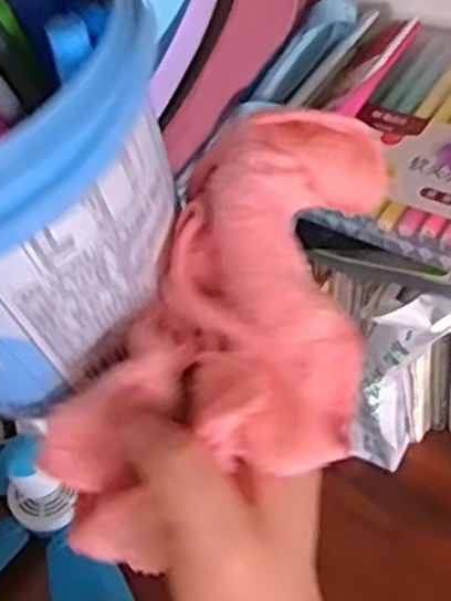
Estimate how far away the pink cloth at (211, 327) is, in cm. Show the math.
Edges: (366, 124), (111, 561)
True size ≈ 17.1 cm
Apparent size = sqrt((366 - 111)^2 + (561 - 124)^2) = 506 px
Focal length ≈ 840 px
Depth = focal length * true size / apparent size = 840 * 17.1 / 506 = 28.4 cm
